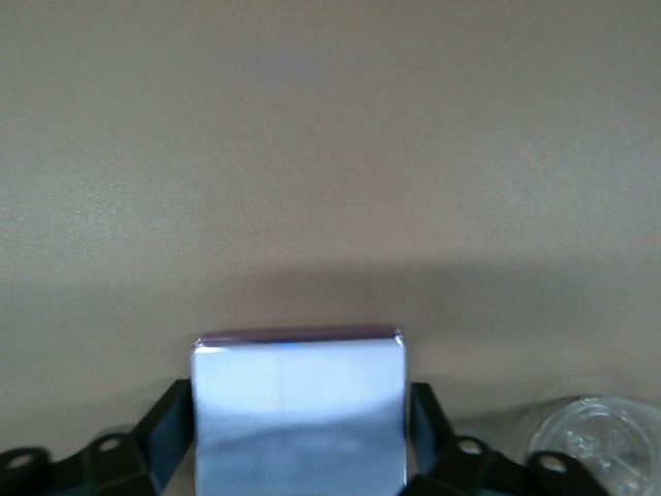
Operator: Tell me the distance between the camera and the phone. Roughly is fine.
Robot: 138 mm.
